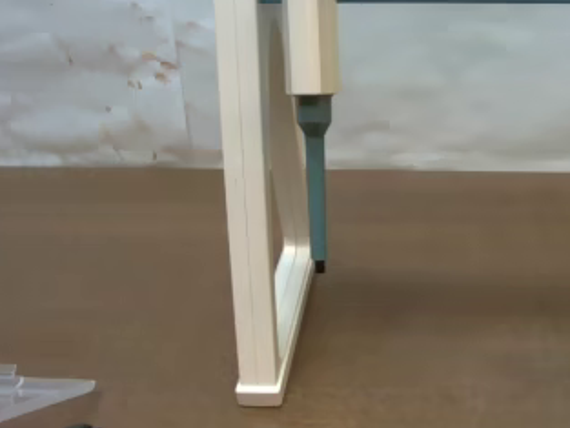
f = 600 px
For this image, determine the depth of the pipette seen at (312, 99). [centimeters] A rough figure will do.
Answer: 27cm from the camera.
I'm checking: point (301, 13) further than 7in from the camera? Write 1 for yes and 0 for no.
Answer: 1
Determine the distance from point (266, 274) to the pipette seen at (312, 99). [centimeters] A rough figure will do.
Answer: 10cm
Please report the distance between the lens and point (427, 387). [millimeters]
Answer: Roughly 337mm.
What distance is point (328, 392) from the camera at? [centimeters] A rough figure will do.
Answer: Around 34cm.
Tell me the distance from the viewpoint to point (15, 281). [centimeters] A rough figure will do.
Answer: Its depth is about 49cm.
